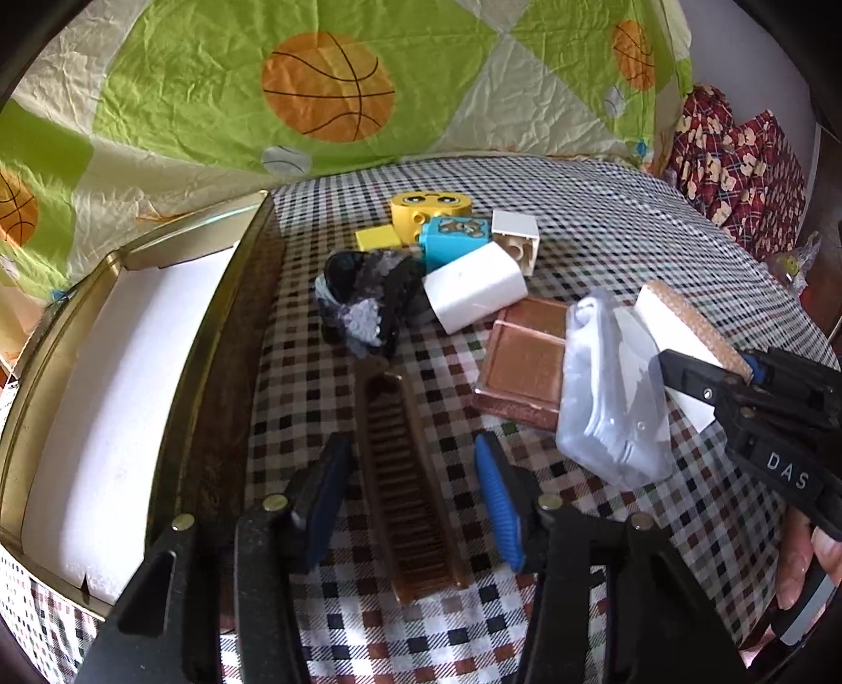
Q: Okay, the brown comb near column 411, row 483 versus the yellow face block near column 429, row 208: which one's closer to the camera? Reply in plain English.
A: Between the brown comb near column 411, row 483 and the yellow face block near column 429, row 208, the one closer to the camera is the brown comb.
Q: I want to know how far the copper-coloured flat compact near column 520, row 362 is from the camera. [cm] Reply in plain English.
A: The camera is separated from the copper-coloured flat compact near column 520, row 362 by 13 cm.
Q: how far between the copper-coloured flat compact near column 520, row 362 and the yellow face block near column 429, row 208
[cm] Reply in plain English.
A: As the crow flies, the copper-coloured flat compact near column 520, row 362 to the yellow face block near column 429, row 208 is 14 cm.
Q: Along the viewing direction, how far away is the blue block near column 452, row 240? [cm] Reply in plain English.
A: From the viewpoint of this photo, the blue block near column 452, row 240 is 18 cm away.
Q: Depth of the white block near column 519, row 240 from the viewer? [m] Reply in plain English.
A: The camera is separated from the white block near column 519, row 240 by 0.19 m.
